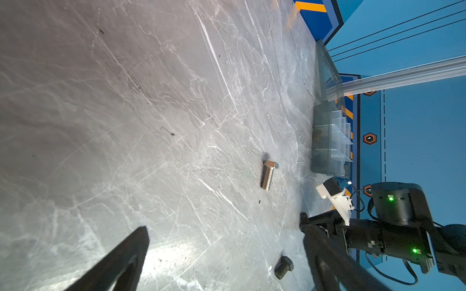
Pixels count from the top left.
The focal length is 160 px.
Sideways distance, fingertips to the silver screw? Answer: right by 78 mm
Along the direction of approach, how far does the silver screw lie ahead of the tips? Answer: 178 mm
